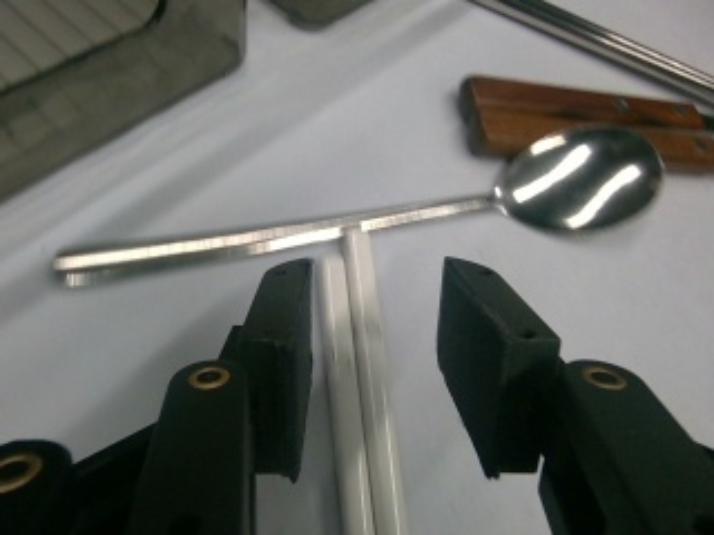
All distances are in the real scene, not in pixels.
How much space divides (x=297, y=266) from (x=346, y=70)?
4.42 inches

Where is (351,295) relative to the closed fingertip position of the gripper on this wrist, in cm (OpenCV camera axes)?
(-0.6, 0.0, 2.5)

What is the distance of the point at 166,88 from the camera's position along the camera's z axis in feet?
0.487

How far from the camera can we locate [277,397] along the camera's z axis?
7.2cm

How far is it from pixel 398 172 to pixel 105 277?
0.095 metres

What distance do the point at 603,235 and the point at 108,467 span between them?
163 mm

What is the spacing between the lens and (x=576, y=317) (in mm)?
151

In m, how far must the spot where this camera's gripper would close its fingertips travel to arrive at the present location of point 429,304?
0.034

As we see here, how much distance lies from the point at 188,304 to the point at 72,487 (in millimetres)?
75

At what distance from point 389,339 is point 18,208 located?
109 mm

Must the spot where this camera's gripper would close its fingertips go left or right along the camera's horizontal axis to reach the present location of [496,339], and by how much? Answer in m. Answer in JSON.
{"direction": "right", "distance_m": 0.018}

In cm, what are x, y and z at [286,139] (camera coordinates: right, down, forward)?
(-2.4, -4.3, 16.0)

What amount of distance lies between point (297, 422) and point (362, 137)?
0.115m

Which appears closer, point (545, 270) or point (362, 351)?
point (362, 351)

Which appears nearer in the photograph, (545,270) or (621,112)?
(545,270)

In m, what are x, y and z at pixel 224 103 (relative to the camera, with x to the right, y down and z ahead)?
(-0.045, -0.056, 0.162)

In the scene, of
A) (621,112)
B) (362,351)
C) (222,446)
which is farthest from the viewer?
(621,112)

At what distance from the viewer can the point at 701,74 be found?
22.5cm

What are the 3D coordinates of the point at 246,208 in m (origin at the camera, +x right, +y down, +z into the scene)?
(-0.033, -0.018, 0.145)

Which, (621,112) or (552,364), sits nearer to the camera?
(552,364)

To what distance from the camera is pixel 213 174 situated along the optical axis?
14.8 cm

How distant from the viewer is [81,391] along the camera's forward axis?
0.112 metres

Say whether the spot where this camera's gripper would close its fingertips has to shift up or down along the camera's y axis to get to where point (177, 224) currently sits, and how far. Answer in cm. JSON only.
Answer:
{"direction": "up", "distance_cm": 2.0}

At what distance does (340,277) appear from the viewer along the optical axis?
0.461 ft

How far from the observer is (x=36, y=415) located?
0.107 meters

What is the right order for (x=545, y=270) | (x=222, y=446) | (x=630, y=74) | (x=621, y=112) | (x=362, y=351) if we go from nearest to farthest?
(x=222, y=446), (x=362, y=351), (x=545, y=270), (x=621, y=112), (x=630, y=74)

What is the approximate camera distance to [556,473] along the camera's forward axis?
0.069 metres
